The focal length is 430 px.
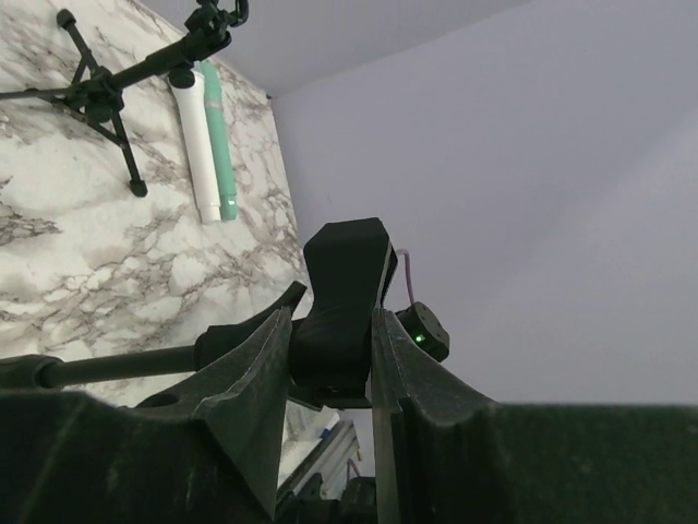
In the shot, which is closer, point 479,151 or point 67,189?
point 67,189

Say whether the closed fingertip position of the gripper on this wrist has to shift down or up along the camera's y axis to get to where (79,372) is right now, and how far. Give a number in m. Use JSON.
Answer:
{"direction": "down", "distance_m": 0.034}

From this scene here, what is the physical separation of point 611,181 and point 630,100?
14.6 centimetres

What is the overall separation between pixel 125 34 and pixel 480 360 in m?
0.794

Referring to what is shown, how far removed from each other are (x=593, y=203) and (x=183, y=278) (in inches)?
27.98

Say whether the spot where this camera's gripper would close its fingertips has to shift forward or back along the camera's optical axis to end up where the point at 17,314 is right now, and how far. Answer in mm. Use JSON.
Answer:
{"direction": "forward", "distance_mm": 188}

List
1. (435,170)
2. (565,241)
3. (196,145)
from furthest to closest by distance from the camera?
1. (435,170)
2. (565,241)
3. (196,145)

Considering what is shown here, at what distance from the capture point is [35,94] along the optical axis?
14.02 inches

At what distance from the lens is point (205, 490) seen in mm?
57

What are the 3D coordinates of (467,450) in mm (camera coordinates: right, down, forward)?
(10, 15, 36)

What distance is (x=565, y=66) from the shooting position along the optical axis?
31.11 inches

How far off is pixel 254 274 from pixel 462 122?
1.666 feet

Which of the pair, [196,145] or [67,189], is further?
[196,145]

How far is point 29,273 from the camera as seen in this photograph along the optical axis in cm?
35.4

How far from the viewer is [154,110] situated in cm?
55.4

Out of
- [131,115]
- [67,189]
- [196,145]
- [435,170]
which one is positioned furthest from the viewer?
[435,170]

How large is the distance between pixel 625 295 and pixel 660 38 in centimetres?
45.3

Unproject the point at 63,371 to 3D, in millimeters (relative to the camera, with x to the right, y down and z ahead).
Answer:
(-140, 51, 205)

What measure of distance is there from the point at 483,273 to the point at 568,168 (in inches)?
9.80

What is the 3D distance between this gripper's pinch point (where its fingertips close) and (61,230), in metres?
0.359

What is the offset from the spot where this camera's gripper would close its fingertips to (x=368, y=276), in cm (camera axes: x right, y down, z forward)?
(1.3, -1.5, 1.6)

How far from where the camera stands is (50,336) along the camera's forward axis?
359mm

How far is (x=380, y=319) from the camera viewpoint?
5.14 inches

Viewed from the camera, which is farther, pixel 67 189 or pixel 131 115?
pixel 131 115

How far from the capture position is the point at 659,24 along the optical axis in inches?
29.16

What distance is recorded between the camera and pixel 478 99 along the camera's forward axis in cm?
84.1

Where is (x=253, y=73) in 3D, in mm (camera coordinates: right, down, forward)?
(-194, -382, 840)
